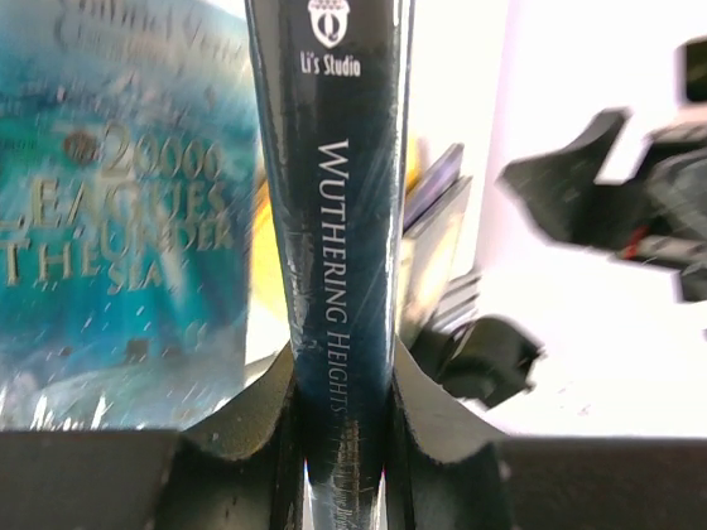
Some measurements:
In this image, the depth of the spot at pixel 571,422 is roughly 51 cm.
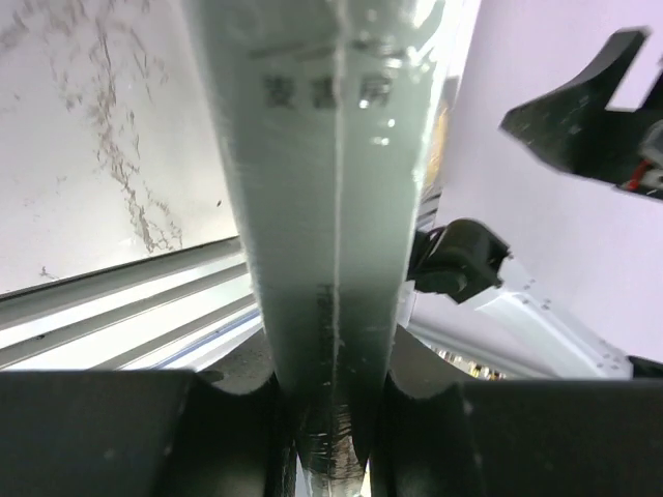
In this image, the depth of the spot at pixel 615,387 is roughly 3 cm.
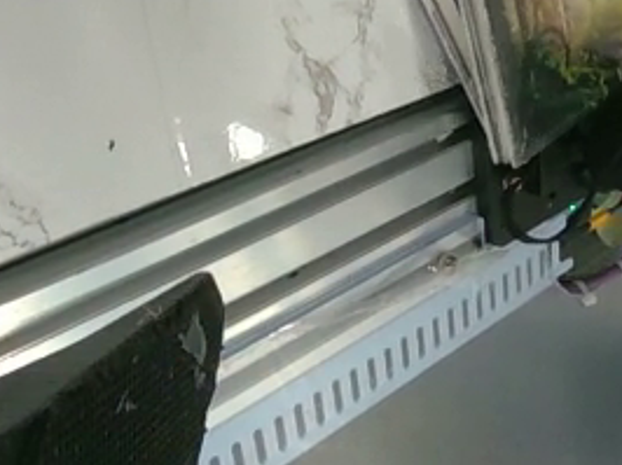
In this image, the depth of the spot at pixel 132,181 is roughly 34 cm.
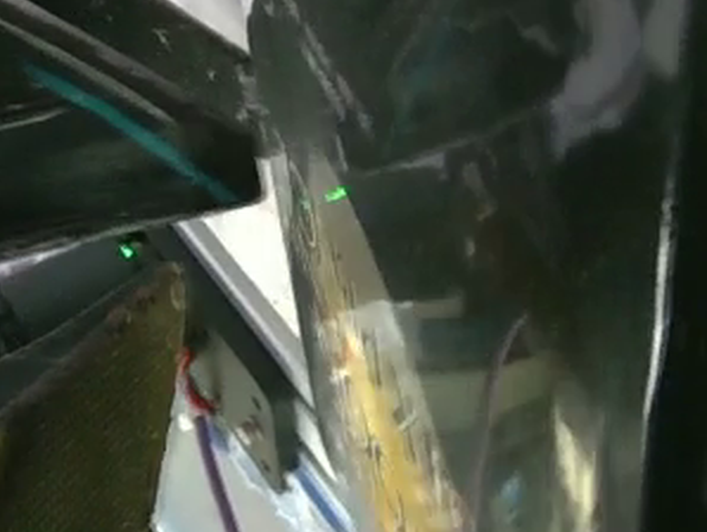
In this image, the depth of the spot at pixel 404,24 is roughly 14 cm.
